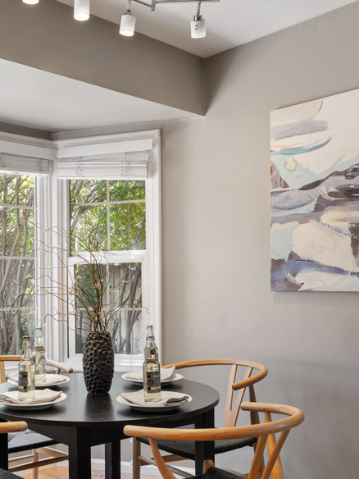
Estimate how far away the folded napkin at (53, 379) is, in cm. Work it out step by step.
Edges: (35, 381), (70, 379)
Real size: about 15.3 cm
Size in pixels = sqrt((70 - 35)^2 + (381 - 379)^2) = 35 px
Focal length: about 550 px
Depth = focal length * real size / size in pixels = 550 * 15.3 / 35 = 240.4 cm
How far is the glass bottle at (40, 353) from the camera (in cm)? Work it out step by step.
Edges: (38, 327), (41, 384)
Real size: about 23.6 cm
Size in pixels = sqrt((41 - 38)^2 + (384 - 327)^2) = 57 px
Depth = focal length * real size / size in pixels = 550 * 23.6 / 57 = 227.7 cm
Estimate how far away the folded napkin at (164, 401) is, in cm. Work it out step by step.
Edges: (116, 397), (190, 401)
Real size: about 27.1 cm
Size in pixels = sqrt((190 - 116)^2 + (401 - 397)^2) = 74 px
Depth = focal length * real size / size in pixels = 550 * 27.1 / 74 = 201.4 cm
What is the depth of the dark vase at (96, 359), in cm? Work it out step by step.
Edges: (98, 331), (98, 395)
Real size: about 25.5 cm
Size in pixels = 395 - 331 = 64 px
Depth = focal length * real size / size in pixels = 550 * 25.5 / 64 = 219.1 cm
